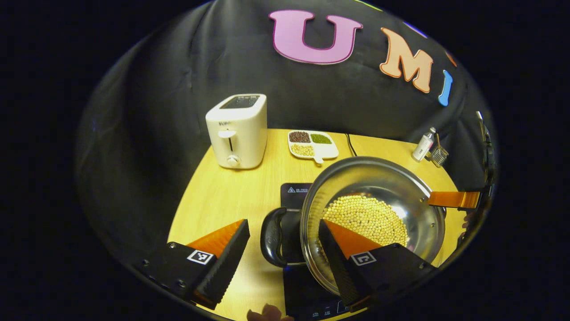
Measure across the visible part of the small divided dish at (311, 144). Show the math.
Actual span ≈ 15.5 cm
Opposite edges: (288, 145), (337, 148)
Span in the image = √((337 − 288)² + (148 − 145)²) = 49 px
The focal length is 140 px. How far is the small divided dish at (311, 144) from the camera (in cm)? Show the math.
Depth = focal length × actual span / span in the image = 140 × 15.5 / 49 = 44.3 cm
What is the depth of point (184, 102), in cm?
35.2
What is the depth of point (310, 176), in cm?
34.5
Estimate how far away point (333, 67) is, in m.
0.33
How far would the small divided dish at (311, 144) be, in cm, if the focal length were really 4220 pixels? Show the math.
Depth = focal length × actual span / span in the image = 4220 × 15.5 / 49 = 1334.9 cm
